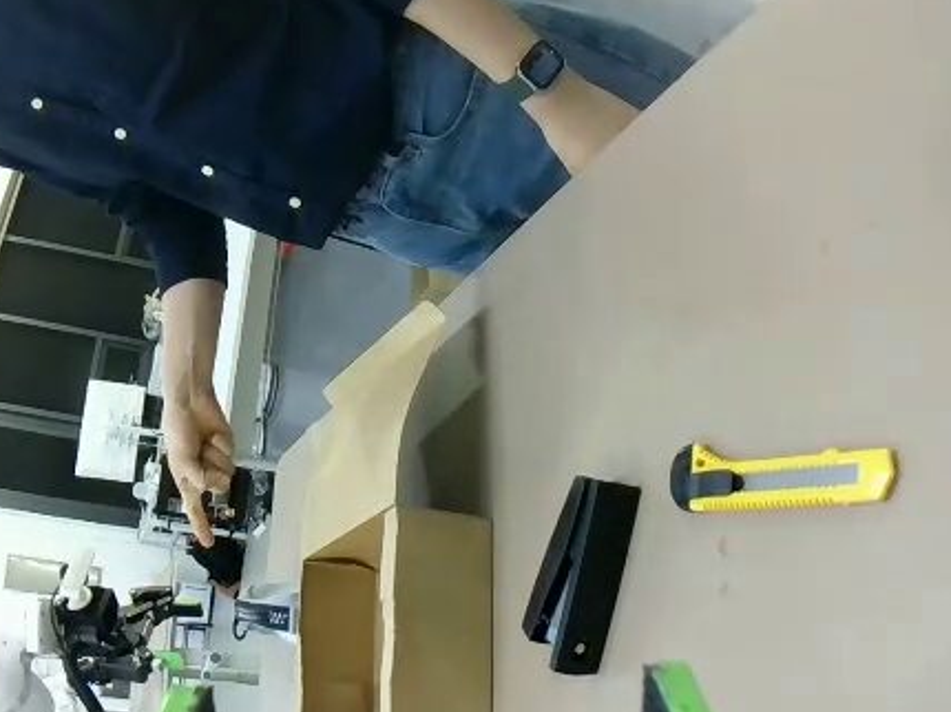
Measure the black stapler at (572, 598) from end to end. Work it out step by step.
Real size ≈ 12.0 cm
Edge pixels: (554, 671), (602, 480)
Size in pixels = √((602 − 554)² + (671 − 480)²) = 197 px
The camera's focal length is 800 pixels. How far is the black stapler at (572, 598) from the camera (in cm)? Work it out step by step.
Depth = focal length × real size / size in pixels = 800 × 12.0 / 197 = 48.7 cm
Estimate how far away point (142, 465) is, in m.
4.793
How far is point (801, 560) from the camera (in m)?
0.347
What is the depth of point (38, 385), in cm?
612.9
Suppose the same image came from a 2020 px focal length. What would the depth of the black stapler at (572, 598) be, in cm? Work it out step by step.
Depth = focal length × real size / size in pixels = 2020 × 12.0 / 197 = 123.0 cm
